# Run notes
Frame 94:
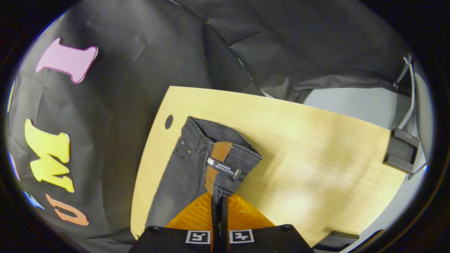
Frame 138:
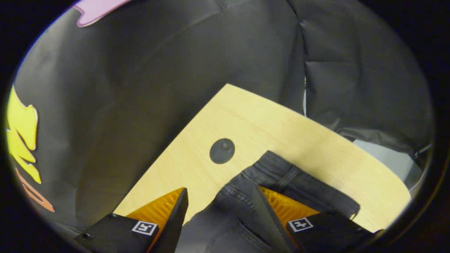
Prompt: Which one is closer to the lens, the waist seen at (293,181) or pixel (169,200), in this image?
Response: Closer: pixel (169,200)

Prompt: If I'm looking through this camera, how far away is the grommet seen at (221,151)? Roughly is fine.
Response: 0.31 m or so.

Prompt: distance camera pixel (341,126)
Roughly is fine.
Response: Somewhere near 0.71 m.

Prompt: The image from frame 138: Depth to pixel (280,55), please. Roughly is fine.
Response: Roughly 0.48 m from the viewpoint.

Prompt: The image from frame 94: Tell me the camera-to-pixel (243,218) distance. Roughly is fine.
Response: Around 0.08 m.

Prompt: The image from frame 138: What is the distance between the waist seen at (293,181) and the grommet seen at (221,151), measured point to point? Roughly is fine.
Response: ~0.17 m

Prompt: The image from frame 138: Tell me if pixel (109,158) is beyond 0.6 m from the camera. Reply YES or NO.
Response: NO

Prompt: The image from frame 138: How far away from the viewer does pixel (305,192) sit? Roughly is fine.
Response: It's roughly 0.18 m from the lens.

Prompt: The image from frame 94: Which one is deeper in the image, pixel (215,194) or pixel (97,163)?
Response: My answer is pixel (97,163).

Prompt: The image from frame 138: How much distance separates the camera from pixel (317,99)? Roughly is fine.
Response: About 0.68 m.

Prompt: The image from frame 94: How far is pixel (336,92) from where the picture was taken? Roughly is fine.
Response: Approximately 0.75 m.

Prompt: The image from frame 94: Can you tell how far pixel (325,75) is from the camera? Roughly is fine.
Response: Around 0.76 m.

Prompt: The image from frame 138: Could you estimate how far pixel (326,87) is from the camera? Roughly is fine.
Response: About 0.58 m from the camera.

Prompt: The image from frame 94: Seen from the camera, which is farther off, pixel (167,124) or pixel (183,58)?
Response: Pixel (183,58) sits farther back.

